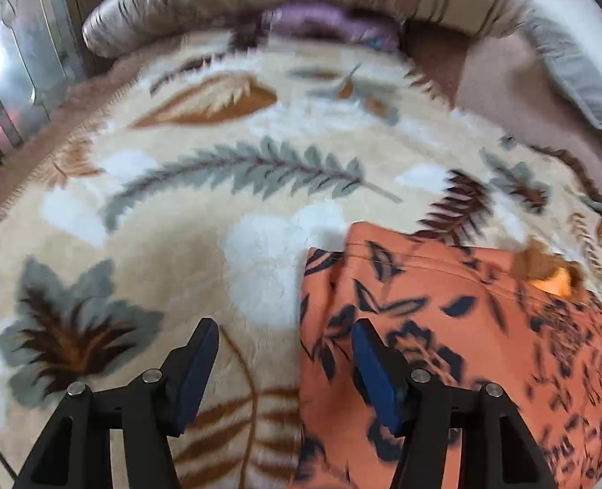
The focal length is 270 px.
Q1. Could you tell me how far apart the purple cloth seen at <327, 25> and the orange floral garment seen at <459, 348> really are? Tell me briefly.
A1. About 16.0 inches, straight-line.

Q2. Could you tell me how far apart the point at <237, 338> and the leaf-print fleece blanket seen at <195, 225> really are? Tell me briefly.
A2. About 3.3 inches, straight-line.

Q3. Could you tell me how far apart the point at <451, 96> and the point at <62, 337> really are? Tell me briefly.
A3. About 22.6 inches, straight-line.

